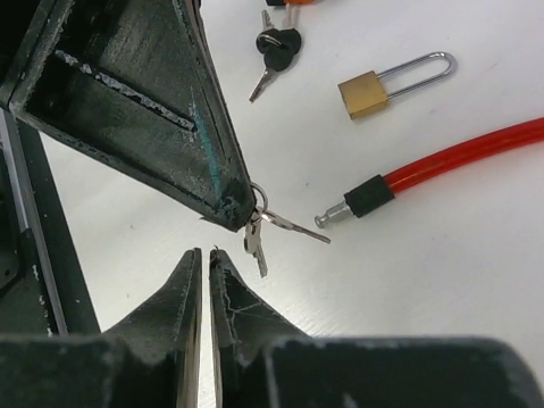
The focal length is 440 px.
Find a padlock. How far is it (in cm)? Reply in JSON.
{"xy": [363, 92], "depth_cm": 29.7}
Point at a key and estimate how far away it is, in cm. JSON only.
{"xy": [252, 233], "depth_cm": 14.9}
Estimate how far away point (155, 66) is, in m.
0.140
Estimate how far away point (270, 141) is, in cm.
33.4
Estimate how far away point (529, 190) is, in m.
0.235
